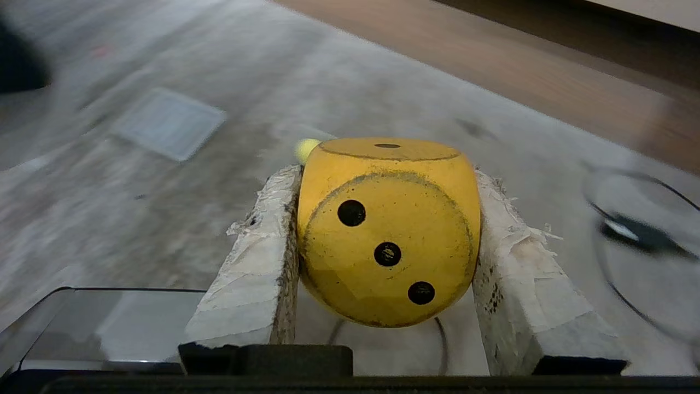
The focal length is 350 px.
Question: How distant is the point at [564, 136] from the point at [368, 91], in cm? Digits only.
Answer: 51

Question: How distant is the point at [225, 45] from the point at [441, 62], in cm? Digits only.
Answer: 66

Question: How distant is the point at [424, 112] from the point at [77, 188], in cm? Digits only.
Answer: 89

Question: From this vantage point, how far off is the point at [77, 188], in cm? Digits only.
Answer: 86

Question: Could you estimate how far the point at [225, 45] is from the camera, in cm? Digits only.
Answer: 109

